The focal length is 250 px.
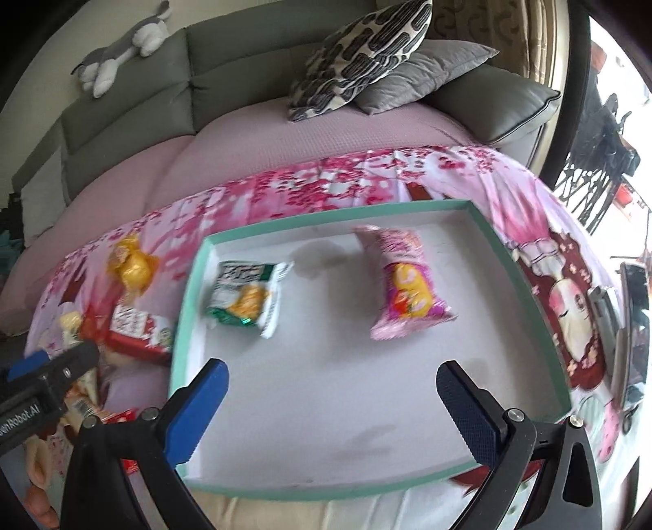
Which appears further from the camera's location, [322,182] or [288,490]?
[322,182]

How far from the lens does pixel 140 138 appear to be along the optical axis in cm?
64.0

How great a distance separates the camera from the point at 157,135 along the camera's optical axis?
66.5cm

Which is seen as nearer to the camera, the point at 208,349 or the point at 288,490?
the point at 288,490

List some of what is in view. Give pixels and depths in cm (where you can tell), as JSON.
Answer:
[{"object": "pink snack packet", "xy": [406, 283], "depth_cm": 16.9}, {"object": "plush toy", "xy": [118, 57]}, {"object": "metal rack", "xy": [603, 135]}, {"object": "pink cover", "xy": [285, 139], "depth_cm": 40.6}, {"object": "green-and-white snack packet", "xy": [245, 300], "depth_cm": 18.9}, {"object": "red-and-white packet", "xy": [139, 326], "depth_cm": 17.2}]

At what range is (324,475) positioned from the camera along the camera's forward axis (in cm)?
13.6

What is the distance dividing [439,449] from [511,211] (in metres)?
0.298

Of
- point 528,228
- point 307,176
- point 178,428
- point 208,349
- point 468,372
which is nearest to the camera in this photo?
point 178,428

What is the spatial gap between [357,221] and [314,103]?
0.371 meters

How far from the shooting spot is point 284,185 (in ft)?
1.070

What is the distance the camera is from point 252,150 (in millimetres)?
404

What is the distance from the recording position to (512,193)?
279 mm

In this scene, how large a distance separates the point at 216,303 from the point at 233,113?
0.765 meters

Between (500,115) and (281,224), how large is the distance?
525 millimetres

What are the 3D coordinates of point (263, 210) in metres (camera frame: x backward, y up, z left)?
(-0.293, 0.096, 0.084)

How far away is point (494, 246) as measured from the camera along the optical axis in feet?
0.681

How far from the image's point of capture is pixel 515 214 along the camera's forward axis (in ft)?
0.843

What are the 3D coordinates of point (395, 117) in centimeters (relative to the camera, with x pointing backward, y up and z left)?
(-42.5, 35.6, -13.5)
